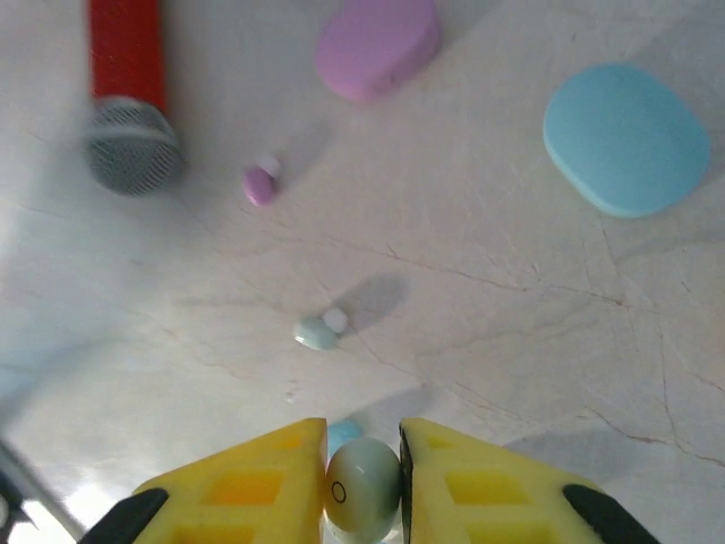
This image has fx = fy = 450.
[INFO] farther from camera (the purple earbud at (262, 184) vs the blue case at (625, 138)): the purple earbud
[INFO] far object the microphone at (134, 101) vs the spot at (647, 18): the microphone at (134, 101)
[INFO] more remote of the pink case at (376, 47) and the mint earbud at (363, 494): the pink case
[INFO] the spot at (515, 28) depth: 20cm
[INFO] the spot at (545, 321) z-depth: 19cm
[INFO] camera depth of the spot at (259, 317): 24cm
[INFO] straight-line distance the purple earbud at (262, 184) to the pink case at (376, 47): 9cm
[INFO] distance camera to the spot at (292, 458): 7cm
